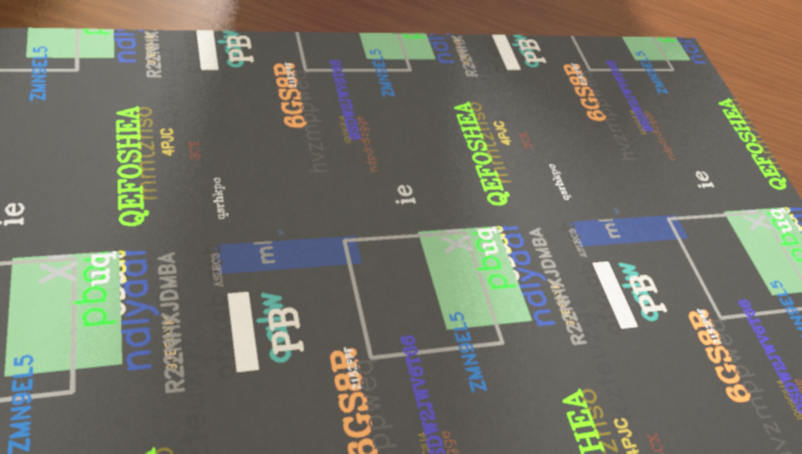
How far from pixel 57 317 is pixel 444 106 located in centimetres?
11.9

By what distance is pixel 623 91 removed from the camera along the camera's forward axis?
249 mm

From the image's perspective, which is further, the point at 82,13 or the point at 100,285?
the point at 82,13

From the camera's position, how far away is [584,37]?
0.26 metres

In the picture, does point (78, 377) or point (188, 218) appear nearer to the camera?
point (78, 377)

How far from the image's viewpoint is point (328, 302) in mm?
179

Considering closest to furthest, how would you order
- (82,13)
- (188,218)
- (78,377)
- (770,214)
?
(78,377) → (188,218) → (770,214) → (82,13)

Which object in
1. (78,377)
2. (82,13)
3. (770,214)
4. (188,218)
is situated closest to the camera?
(78,377)

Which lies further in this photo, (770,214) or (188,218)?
(770,214)

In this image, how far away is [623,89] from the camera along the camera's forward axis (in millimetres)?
250

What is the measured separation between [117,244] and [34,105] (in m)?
0.05

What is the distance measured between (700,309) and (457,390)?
0.07 m

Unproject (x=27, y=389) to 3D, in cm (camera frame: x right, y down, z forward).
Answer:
(-7.3, 3.2, 15.3)

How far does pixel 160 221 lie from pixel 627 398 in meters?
0.12

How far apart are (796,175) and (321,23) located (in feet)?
0.57

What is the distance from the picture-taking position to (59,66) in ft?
0.68

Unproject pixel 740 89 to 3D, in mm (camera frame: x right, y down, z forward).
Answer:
(130, -53, 297)

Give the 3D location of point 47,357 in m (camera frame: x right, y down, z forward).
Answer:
(-0.071, 0.027, 0.157)

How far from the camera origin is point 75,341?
0.526ft

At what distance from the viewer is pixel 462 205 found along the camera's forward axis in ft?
0.67

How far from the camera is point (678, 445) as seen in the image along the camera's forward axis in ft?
0.57

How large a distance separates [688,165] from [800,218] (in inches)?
1.40

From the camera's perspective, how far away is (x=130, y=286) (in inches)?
6.72
